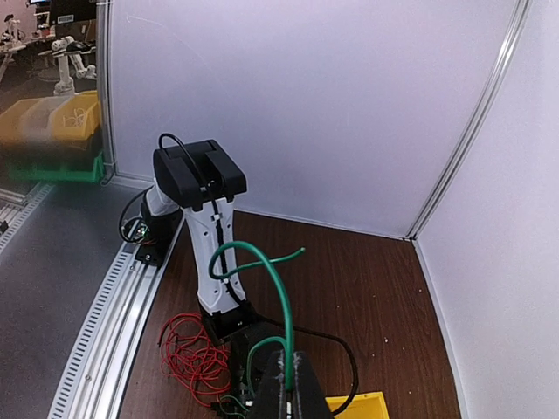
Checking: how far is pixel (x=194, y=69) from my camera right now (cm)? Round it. 65 cm.
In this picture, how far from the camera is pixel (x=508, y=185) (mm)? 559 mm.
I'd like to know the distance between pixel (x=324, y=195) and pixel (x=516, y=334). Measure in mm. 642 mm.
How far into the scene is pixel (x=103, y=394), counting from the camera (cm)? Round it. 39 cm.
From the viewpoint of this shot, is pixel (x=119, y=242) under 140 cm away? Yes.
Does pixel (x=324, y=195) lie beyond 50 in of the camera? No.
